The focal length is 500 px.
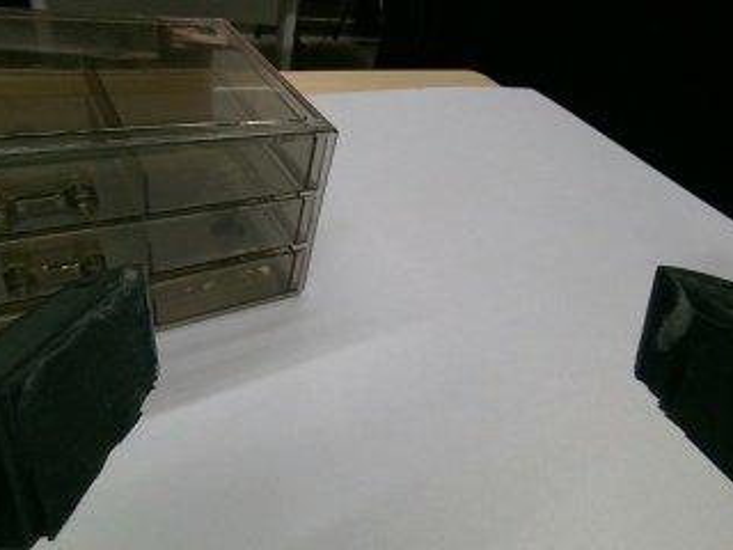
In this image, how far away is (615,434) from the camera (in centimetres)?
26.1

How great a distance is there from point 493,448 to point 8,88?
293 millimetres

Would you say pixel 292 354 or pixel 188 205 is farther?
pixel 292 354

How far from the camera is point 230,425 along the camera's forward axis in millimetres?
211

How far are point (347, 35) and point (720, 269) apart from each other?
222.1 cm

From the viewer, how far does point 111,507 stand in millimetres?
179

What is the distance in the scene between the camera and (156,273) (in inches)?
8.56

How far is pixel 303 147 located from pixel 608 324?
23.6 cm

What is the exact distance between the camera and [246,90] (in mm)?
256

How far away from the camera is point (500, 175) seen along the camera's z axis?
443mm

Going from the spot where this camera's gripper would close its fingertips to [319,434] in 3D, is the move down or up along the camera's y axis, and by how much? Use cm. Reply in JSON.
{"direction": "down", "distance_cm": 6.4}

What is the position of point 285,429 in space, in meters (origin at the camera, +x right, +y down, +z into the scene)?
(-0.036, 0.068, 0.216)

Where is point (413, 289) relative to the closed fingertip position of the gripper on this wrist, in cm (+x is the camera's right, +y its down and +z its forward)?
(1.9, 0.3, 19.0)

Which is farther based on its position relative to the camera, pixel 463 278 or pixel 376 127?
pixel 376 127

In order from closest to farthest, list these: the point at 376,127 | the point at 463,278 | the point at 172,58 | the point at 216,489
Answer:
the point at 216,489, the point at 172,58, the point at 463,278, the point at 376,127

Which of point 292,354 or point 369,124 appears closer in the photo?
point 292,354

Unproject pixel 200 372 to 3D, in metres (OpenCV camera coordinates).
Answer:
(-0.076, 0.044, 0.225)

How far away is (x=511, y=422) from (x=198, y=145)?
19.5 centimetres

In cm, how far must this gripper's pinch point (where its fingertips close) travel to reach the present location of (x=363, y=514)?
12.6

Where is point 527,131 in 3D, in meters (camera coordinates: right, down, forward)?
(0.173, -0.154, 0.534)

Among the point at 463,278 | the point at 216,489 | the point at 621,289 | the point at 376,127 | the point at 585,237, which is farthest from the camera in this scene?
the point at 376,127

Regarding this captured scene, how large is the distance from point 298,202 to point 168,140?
6.9cm

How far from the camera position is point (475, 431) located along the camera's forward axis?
0.789ft

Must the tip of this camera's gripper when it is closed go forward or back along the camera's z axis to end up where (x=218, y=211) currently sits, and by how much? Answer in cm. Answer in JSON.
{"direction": "forward", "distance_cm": 10.0}

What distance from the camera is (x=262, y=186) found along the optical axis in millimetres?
218

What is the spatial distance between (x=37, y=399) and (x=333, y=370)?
0.622ft

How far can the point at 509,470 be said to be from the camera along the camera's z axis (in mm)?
231
